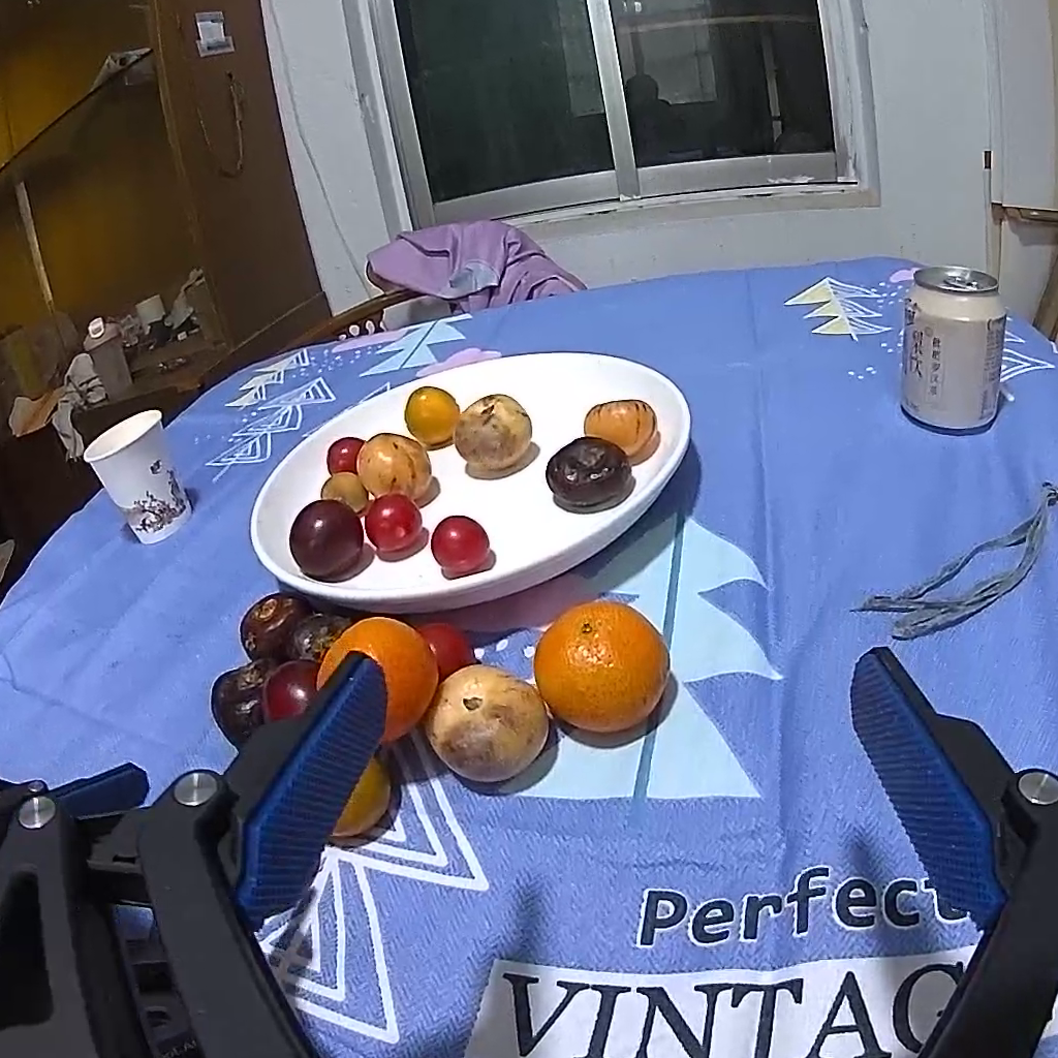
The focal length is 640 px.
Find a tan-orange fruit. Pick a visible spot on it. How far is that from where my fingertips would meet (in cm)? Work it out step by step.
Where the fingertips would meet: pixel (627, 660), depth: about 12.9 cm
Tan-orange fruit: pixel (603, 662), depth: about 20.5 cm
Ahead = object depth - fingertip depth = 20.5 - 12.9 = 7.6 cm
Right of the fingertips: about -0.7 cm
Down from the fingertips: about 2.2 cm
Total distance = sqrt(ahead^2 + right^2 + down^2) = sqrt(7.6^2 + (-0.7)^2 + 2.2^2) = 7.9 cm
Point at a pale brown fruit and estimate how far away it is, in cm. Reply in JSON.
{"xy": [489, 718], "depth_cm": 19.7}
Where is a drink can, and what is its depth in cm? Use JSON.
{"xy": [954, 308], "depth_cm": 31.2}
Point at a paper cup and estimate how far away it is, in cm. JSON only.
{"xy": [127, 457], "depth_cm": 35.0}
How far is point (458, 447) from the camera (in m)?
0.36
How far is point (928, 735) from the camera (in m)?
0.08
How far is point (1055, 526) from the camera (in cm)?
25.8
